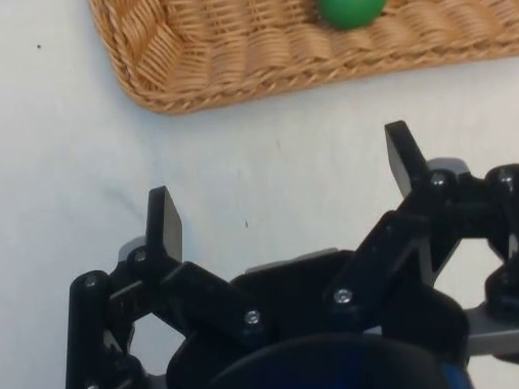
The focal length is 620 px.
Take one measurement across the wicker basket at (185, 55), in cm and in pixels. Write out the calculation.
True size: about 23.3 cm
Edges: (111, 56), (501, 56)
Apparent size = 501 - 111 = 390 px
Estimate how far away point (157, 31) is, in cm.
41.9
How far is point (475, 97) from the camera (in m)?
0.432
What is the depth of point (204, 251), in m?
0.507
